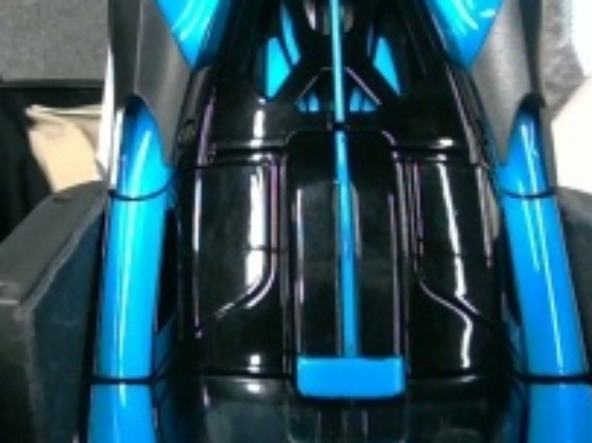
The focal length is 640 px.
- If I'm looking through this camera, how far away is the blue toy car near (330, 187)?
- Roughly 3.3 in.
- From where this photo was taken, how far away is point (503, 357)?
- It's roughly 3.3 in from the lens.
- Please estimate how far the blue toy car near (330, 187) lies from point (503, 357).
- Somewhere around 1.2 in.
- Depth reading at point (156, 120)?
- Somewhere near 3.3 in.
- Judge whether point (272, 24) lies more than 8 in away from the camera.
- Nope.
